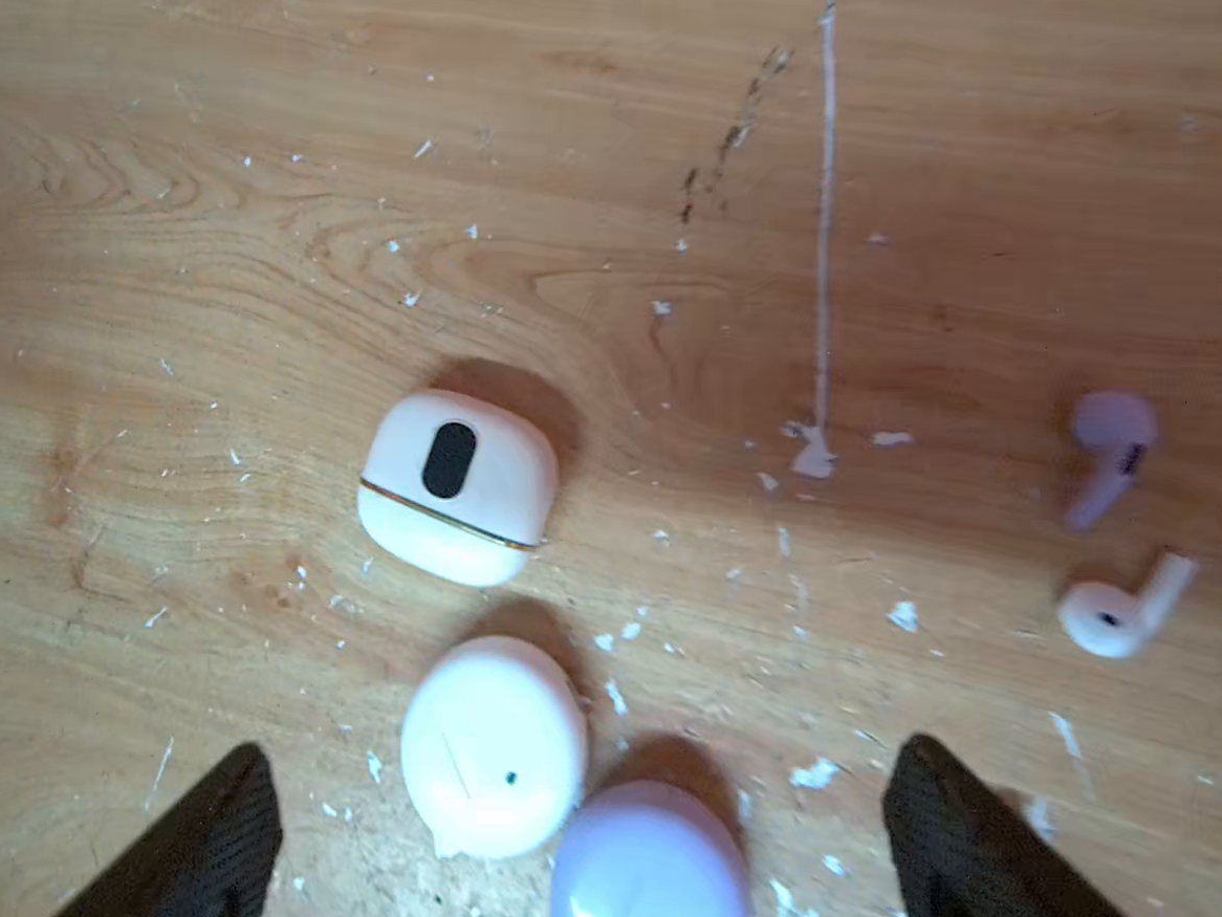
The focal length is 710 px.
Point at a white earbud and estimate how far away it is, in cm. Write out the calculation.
Pixel: (1110, 617)
Opposite edges: (1067, 634), (1182, 591)
Size in the image = sqrt((1182 - 1067)^2 + (634 - 591)^2) = 123 px
Physical size: about 2.9 cm
Distance from the camera = focal length * physical size / size in the image = 710 * 2.9 / 123 = 16.7 cm
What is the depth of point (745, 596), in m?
0.193
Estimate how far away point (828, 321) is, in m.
0.199
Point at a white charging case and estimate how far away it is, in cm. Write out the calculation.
Pixel: (460, 464)
Opposite edges: (369, 456), (546, 519)
Size in the image = sqrt((546 - 369)^2 + (519 - 456)^2) = 188 px
Physical size: about 5.2 cm
Distance from the camera = focal length * physical size / size in the image = 710 * 5.2 / 188 = 19.6 cm
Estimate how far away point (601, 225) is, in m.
0.216
